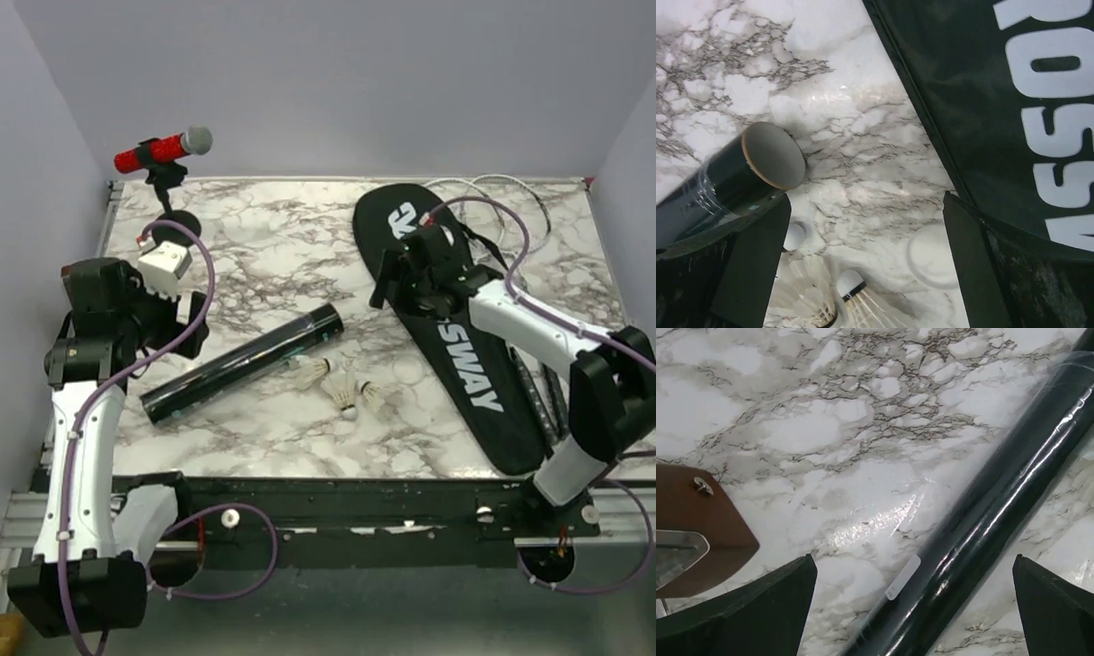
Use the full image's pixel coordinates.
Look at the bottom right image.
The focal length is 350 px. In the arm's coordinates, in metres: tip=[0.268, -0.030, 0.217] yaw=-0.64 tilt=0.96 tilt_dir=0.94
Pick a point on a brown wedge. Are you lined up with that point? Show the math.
Brown wedge: at (692, 526)
Going straight down, the gripper lands at: (922, 559)
Gap right in the image ≈ -0.186 m
Gap up in the image ≈ 0.026 m
Image right, in the arm's axes = (cos(yaw), sin(yaw)) = (cos(-0.64), sin(-0.64)) = (0.802, -0.597)
Image up, in the arm's axes = (-sin(yaw), cos(yaw)) = (0.597, 0.802)
Move = gap right * image right + gap up * image up = -0.186 * (0.802, -0.597) + 0.026 * (0.597, 0.802) = (-0.134, 0.132) m
Target = tip + move = (0.268, -0.030) + (-0.134, 0.132) = (0.134, 0.102) m
Distance to move = sqrt((-0.134)^2 + 0.132^2) = 0.188 m
Lined up (within 0.02 m)? 0.188 >= 0.02, so no
